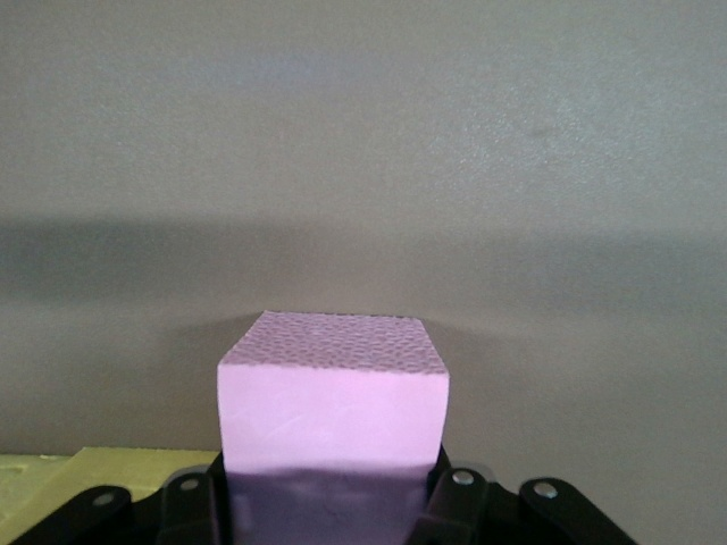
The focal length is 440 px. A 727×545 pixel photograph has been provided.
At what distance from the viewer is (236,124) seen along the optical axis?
159 mm

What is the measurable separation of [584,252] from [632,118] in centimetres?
5.3

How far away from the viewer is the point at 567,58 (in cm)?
15.9

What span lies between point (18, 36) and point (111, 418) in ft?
0.47

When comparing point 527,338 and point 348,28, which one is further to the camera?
point 527,338

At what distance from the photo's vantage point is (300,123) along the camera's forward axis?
0.16 metres

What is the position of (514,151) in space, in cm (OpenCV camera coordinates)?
(5.5, -4.6, 16.4)

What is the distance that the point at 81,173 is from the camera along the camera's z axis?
6.30 inches

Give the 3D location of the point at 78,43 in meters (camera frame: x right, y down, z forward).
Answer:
(-0.100, -0.081, 0.152)

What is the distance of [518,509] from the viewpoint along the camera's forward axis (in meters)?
0.11

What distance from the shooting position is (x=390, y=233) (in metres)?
0.17

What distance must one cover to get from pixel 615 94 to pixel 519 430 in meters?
0.14

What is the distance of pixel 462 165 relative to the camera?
16.4 centimetres

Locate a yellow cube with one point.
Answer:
(102, 472)

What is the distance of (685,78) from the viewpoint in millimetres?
162

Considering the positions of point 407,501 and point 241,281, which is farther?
point 241,281

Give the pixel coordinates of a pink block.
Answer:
(333, 397)

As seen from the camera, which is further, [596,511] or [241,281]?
[241,281]

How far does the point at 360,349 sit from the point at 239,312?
0.211 feet
